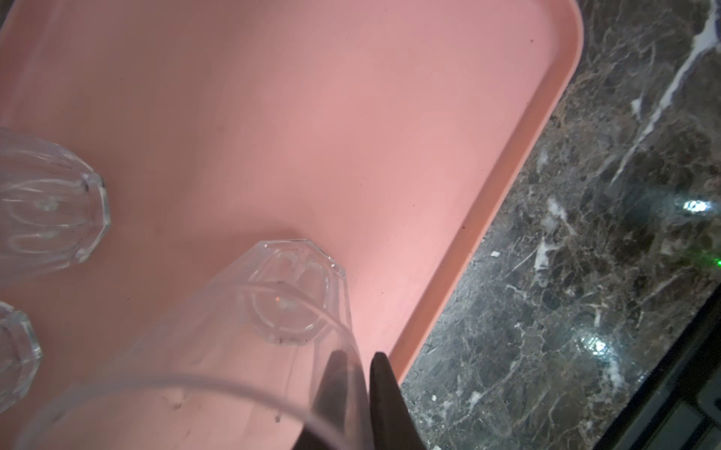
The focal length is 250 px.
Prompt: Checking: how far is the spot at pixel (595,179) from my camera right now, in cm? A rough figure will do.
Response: 16 centimetres

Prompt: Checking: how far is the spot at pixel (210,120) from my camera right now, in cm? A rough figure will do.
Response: 14 centimetres

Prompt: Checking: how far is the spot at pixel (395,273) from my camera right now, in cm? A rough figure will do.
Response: 15 centimetres

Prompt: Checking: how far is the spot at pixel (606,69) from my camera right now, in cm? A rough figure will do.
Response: 15 centimetres

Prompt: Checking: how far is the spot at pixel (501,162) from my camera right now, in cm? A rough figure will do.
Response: 15 centimetres

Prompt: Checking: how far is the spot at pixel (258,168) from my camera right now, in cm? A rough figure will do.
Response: 15 centimetres

